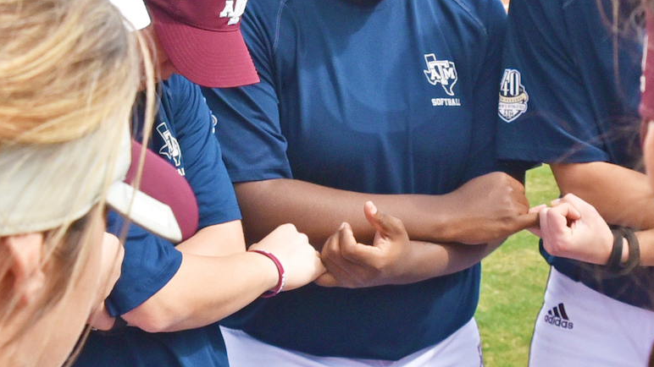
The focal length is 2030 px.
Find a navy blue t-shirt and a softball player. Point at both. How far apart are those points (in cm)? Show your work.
Navy blue t-shirt: pixel (366, 133), depth ≈ 252.2 cm
Softball player: pixel (363, 197), depth ≈ 247.6 cm
Offset across the image ≈ 7.9 cm
Depth offset = 252.2 - 247.6 = 4.6 cm
Distance = √(offset across the image² + depth offset²) = √(7.9² + 4.6²) = 9.1 cm
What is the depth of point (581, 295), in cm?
258.4
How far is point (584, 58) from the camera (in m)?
2.53
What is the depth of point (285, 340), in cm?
251.1
